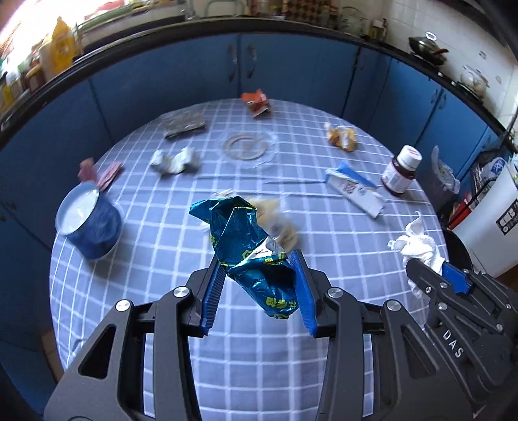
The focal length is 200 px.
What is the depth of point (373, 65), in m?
0.83
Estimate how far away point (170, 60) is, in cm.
32.0
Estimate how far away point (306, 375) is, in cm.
12.3
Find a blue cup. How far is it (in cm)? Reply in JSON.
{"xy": [87, 218], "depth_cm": 14.2}
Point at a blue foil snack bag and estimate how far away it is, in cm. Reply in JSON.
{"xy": [249, 255], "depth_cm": 9.9}
